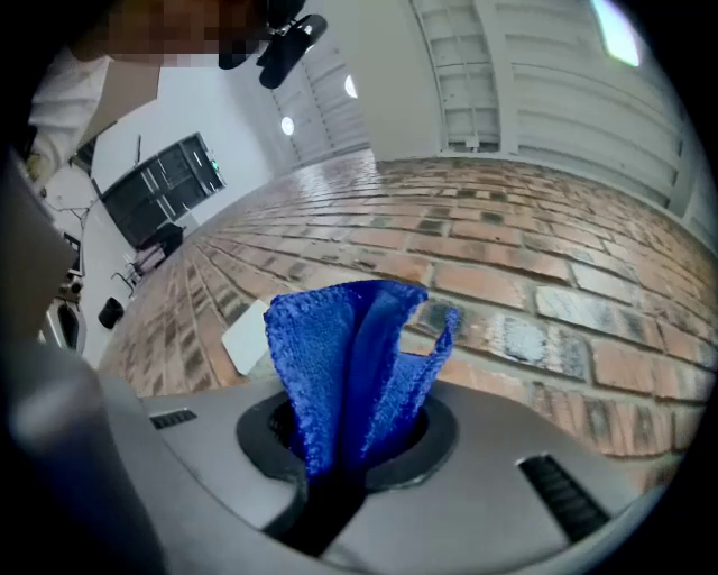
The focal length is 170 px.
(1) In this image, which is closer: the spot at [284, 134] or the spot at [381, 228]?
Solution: the spot at [381, 228]
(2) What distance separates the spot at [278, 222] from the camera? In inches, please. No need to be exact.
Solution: 22 in
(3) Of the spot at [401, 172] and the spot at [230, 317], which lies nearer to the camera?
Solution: the spot at [230, 317]
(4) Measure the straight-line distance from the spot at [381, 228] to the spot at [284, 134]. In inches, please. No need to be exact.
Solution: 214 in
